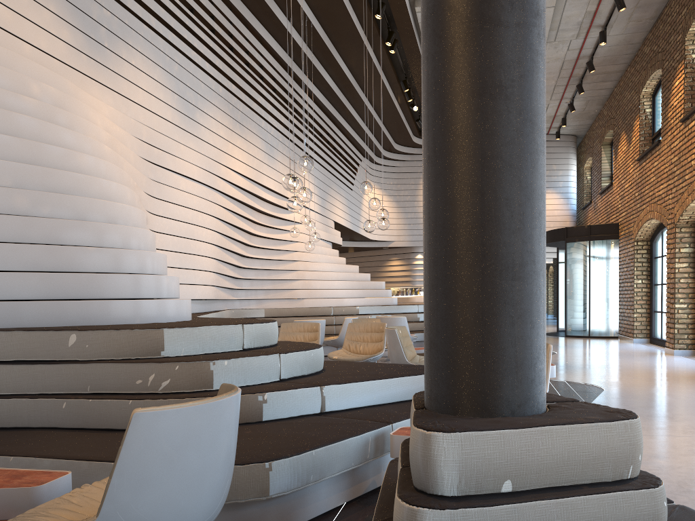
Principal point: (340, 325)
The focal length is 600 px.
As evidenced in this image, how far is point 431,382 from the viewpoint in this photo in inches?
72.5

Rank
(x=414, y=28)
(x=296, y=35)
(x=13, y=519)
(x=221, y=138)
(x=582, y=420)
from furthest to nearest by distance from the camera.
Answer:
(x=414, y=28), (x=296, y=35), (x=221, y=138), (x=13, y=519), (x=582, y=420)

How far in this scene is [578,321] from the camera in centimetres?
1491

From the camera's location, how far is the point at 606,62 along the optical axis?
1307cm

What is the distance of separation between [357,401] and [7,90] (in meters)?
3.17

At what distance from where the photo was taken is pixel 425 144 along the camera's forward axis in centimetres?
183

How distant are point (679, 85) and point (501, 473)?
35.1ft

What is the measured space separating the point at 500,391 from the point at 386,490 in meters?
0.71

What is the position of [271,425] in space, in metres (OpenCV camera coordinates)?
(-0.38, 0.55, 3.28)

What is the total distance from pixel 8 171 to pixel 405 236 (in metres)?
15.9

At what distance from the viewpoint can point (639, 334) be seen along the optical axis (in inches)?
510

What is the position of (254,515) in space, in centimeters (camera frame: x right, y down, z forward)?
(-37, 83, 262)

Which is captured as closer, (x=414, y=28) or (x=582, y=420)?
(x=582, y=420)

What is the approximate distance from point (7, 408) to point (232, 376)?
1.21 meters

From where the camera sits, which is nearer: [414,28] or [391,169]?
[414,28]

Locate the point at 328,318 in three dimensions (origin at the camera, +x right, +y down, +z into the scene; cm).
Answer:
(-24, -13, 1162)

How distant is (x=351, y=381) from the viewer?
3.69 meters

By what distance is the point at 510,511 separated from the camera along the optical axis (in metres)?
1.53

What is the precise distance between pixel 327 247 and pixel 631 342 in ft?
23.0

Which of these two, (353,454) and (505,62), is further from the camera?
(353,454)

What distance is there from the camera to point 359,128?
1530 cm

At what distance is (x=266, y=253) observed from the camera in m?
10.8

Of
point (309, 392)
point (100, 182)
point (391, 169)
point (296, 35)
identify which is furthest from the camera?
point (391, 169)
